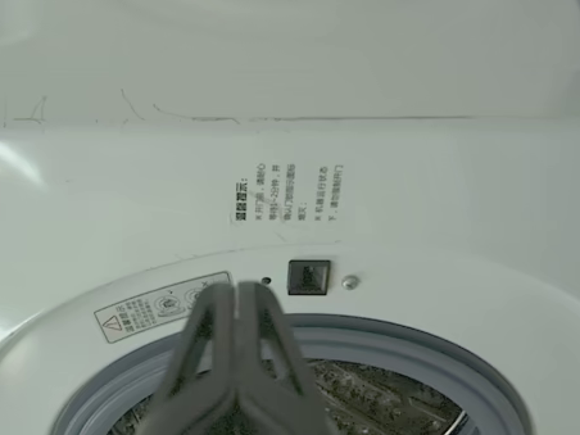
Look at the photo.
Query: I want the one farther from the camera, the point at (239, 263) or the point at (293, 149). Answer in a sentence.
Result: Of the point at (239, 263) and the point at (293, 149), the more distant from the viewpoint is the point at (239, 263).
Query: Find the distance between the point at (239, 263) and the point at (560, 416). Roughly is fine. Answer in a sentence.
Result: The real-world distance between the point at (239, 263) and the point at (560, 416) is approximately 10 inches.
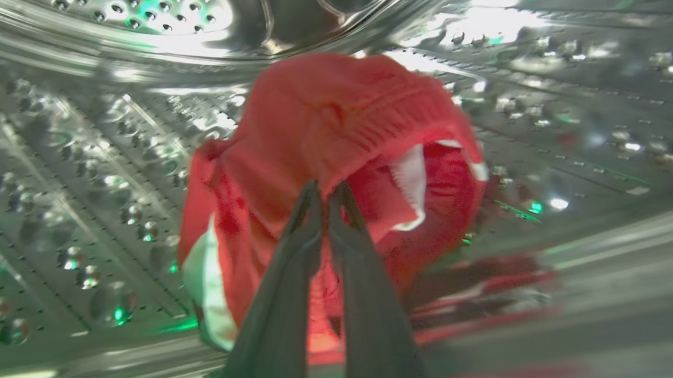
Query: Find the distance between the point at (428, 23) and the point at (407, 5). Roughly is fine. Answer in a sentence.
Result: The real-world distance between the point at (428, 23) and the point at (407, 5) is approximately 1 inch.
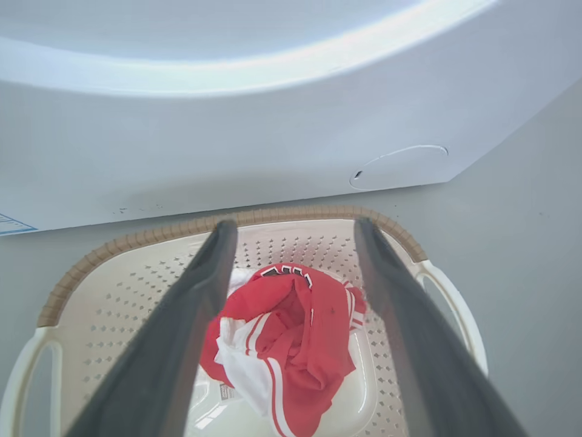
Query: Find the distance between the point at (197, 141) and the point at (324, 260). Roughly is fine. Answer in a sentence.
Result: The real-world distance between the point at (197, 141) and the point at (324, 260) is approximately 7 inches.
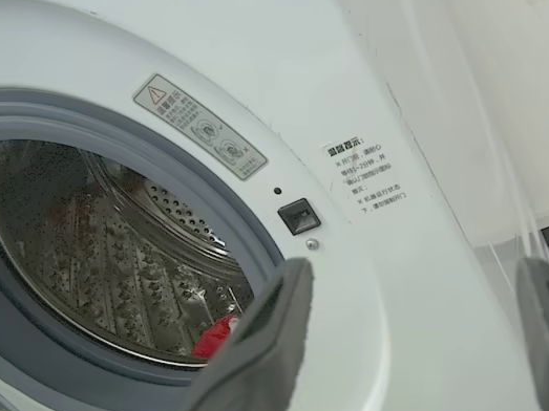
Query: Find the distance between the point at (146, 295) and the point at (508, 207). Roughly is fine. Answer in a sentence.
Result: The real-world distance between the point at (146, 295) and the point at (508, 207) is approximately 21 inches.
